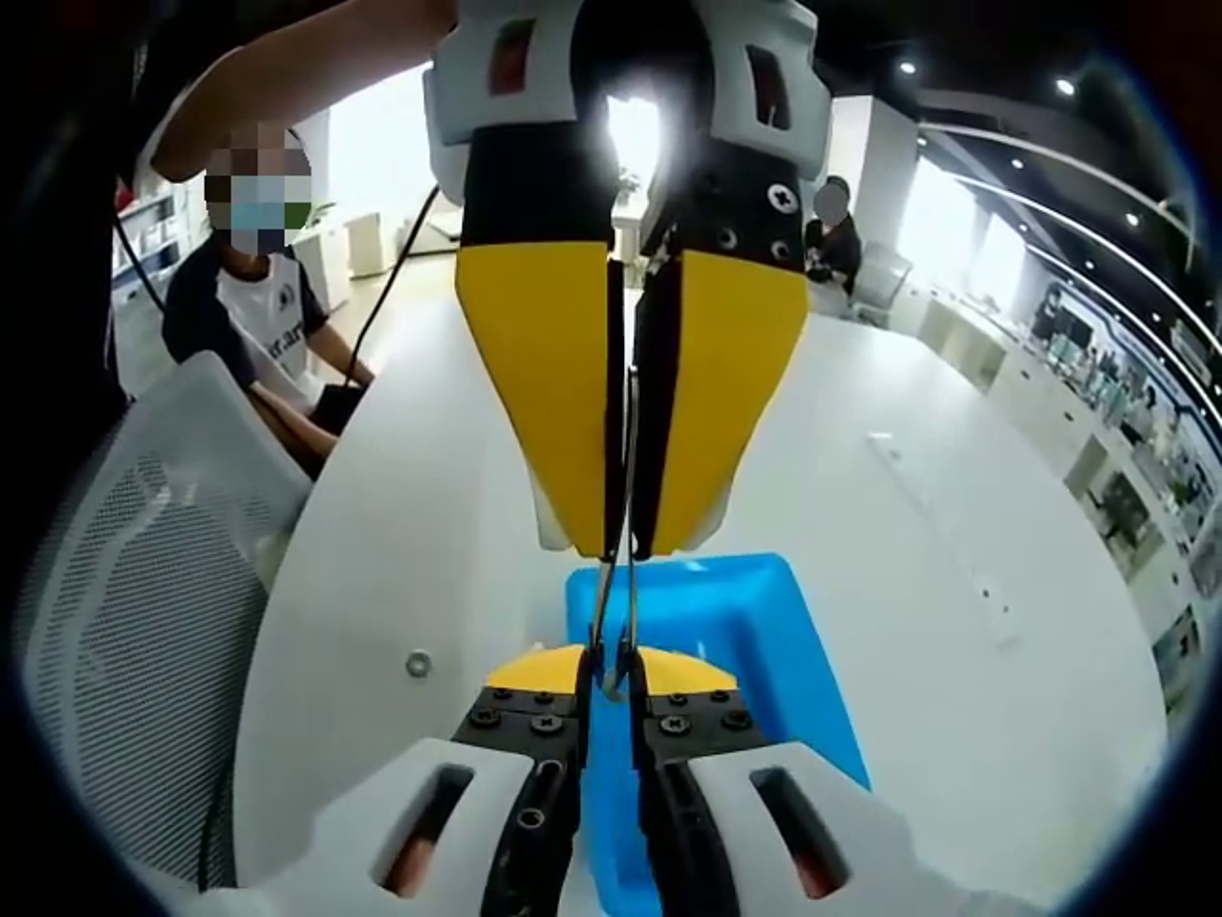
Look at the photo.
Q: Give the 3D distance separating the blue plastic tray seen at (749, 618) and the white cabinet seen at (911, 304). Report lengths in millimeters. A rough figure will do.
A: 3119
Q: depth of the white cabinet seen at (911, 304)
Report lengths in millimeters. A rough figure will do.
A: 2183
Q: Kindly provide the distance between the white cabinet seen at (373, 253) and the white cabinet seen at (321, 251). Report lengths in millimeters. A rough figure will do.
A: 998
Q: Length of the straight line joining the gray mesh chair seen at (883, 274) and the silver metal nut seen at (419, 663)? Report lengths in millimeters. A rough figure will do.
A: 2575
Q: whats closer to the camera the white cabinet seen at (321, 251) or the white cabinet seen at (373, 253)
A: white cabinet seen at (321, 251)
